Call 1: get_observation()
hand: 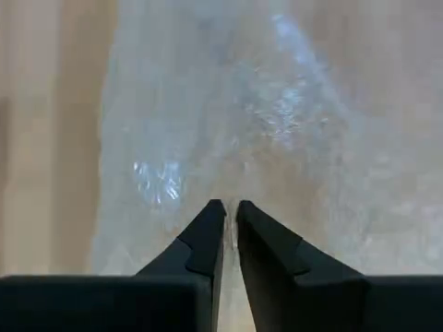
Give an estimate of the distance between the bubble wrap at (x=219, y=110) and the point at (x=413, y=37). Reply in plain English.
120 millimetres
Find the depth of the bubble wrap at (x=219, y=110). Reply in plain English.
176 millimetres from the camera.
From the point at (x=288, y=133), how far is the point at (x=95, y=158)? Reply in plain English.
~117 millimetres
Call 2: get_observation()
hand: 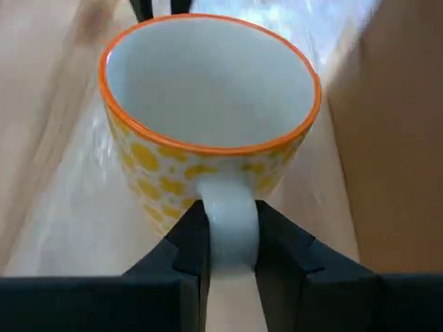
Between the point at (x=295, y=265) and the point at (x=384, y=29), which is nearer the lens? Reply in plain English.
The nearer one is the point at (x=295, y=265).
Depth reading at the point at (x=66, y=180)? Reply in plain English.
About 237 millimetres.
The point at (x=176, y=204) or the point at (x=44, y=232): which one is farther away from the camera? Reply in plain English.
The point at (x=44, y=232), I'd say.
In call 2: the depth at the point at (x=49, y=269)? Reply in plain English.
Depth: 206 millimetres.
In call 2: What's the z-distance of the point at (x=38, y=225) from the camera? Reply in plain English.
It's roughly 219 millimetres from the lens.
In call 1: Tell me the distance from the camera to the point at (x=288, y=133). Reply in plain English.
That's 174 millimetres.
